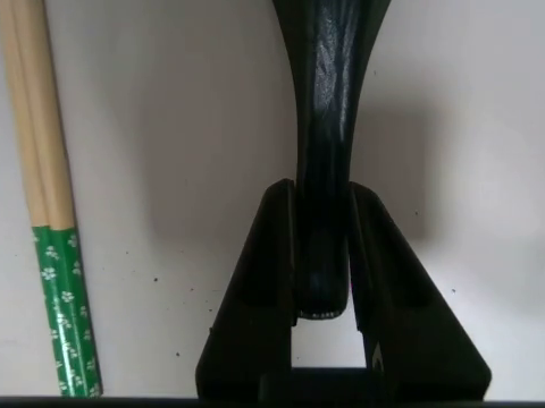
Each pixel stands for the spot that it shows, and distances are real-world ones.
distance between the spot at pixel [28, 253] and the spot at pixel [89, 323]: 37 millimetres
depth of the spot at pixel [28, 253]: 151 millimetres
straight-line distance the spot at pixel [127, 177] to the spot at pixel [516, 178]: 152 millimetres
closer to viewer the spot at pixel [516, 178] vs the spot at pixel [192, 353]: the spot at pixel [516, 178]
